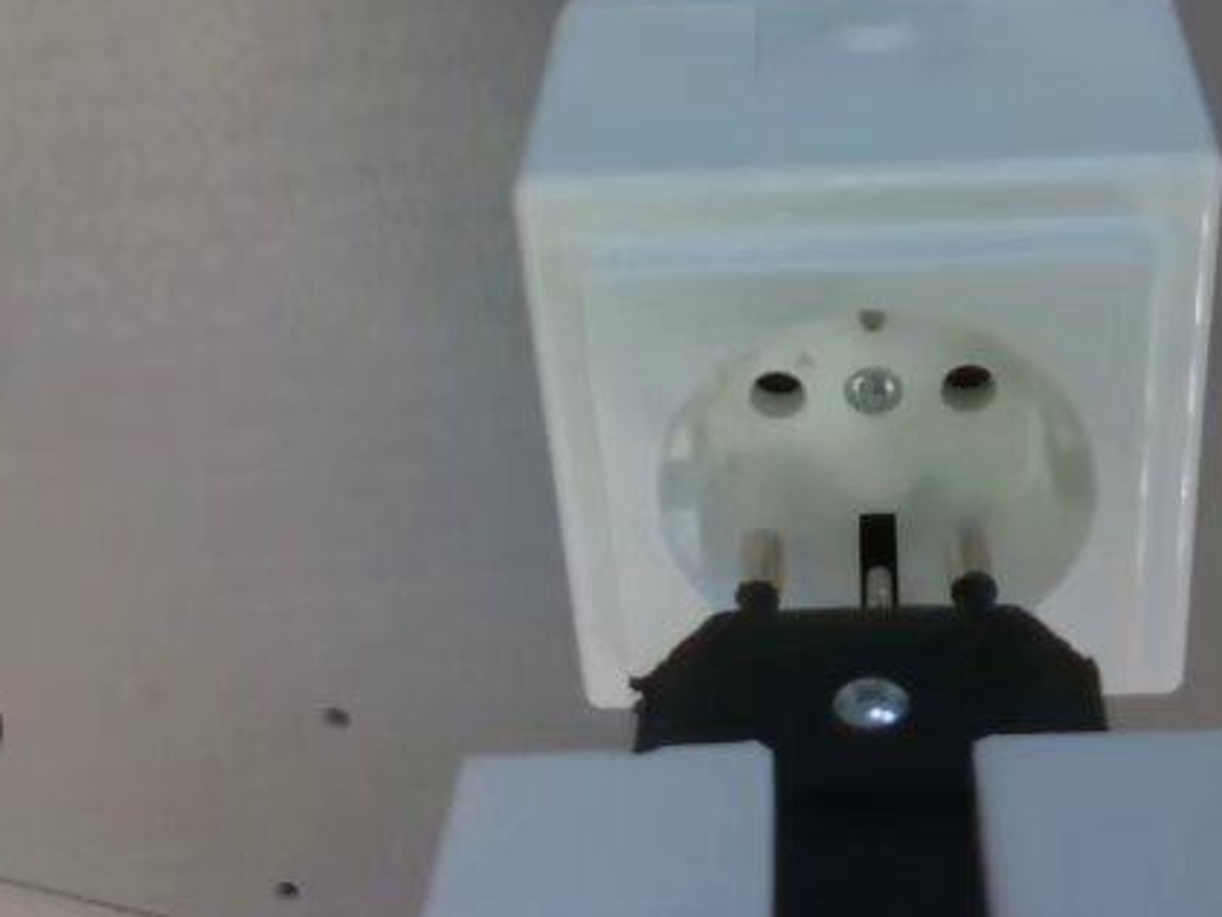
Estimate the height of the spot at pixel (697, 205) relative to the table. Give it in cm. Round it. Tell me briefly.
Its height is 5 centimetres.
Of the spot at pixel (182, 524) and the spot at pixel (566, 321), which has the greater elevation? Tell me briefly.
The spot at pixel (566, 321) is higher.
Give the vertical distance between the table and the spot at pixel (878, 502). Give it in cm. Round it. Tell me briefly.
It's 3 centimetres up.
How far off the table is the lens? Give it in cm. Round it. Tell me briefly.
It's 18 centimetres up.
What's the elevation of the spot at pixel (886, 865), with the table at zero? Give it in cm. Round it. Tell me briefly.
Its height is 11 centimetres.
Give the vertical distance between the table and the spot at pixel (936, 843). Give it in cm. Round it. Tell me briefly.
Its height is 10 centimetres.
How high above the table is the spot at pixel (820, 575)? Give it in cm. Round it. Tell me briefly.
Its height is 4 centimetres.
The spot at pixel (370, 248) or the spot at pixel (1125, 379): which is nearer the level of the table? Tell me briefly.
The spot at pixel (370, 248) is lower.
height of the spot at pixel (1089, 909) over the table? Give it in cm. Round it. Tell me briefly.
It's 11 centimetres up.
